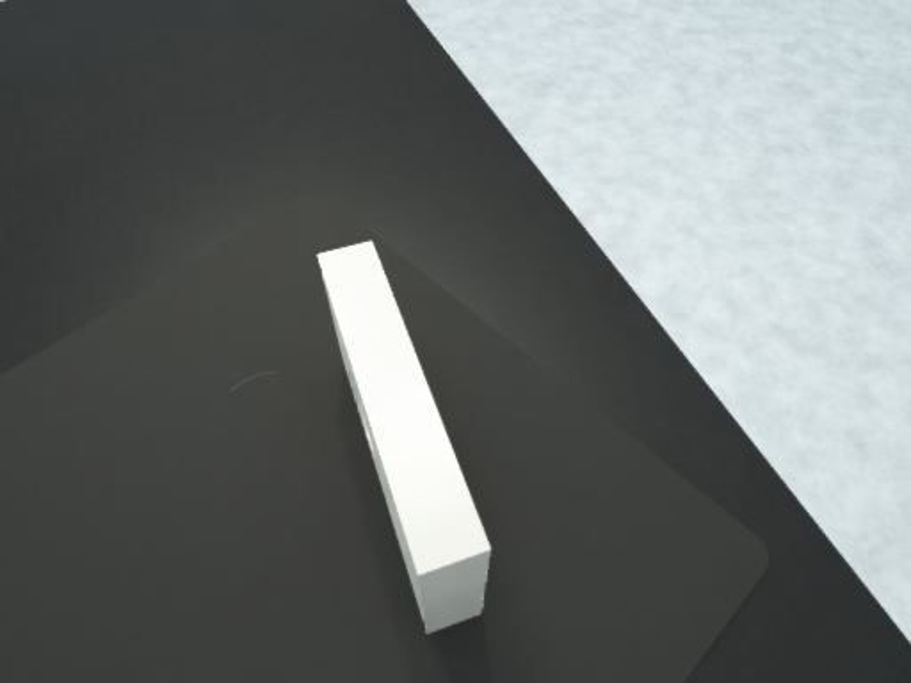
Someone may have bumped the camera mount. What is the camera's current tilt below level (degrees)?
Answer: 54
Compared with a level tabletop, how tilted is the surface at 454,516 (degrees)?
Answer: 0
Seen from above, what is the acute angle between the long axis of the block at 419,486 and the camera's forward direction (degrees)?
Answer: 20
